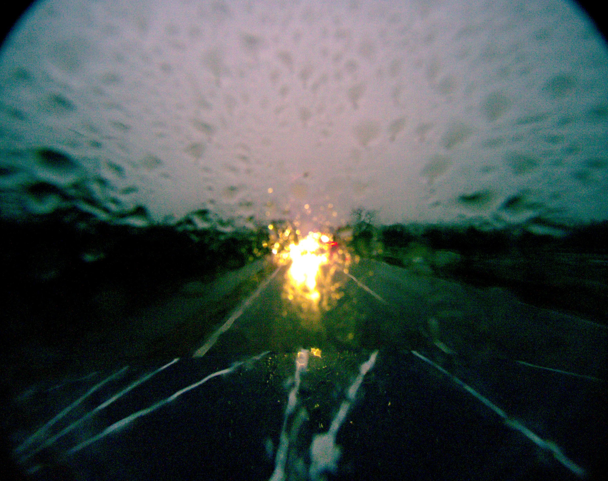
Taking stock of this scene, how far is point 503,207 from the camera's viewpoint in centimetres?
3900

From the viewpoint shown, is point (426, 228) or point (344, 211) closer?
point (344, 211)

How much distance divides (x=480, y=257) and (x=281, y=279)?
10767mm

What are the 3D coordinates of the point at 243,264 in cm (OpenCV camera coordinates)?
(-515, 180, 1795)

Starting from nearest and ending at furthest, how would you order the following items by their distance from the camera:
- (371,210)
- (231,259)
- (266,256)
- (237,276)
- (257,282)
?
(257,282) → (237,276) → (231,259) → (266,256) → (371,210)

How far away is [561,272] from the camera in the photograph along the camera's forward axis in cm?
1656

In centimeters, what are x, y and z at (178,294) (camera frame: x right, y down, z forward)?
(-476, 194, 803)

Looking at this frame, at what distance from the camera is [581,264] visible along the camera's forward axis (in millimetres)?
21068

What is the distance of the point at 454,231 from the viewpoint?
58.9 metres

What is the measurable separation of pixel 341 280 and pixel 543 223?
46319 millimetres

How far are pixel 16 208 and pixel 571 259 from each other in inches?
2394

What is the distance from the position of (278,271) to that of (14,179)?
27.4 m

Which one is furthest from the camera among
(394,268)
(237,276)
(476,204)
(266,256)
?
(266,256)

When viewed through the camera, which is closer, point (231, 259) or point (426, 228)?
point (231, 259)

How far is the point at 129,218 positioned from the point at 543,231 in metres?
87.3

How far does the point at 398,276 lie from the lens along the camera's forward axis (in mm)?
9823

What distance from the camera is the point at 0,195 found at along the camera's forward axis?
2055 cm

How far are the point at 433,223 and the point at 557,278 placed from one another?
203 feet

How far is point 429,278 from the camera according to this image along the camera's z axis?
32.9 feet

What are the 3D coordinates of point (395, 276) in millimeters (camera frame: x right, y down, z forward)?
(4198, 1542, 9929)

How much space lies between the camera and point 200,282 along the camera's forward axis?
33.0 ft

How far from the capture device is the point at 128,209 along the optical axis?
57357 millimetres

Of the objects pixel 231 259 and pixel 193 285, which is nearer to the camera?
pixel 193 285
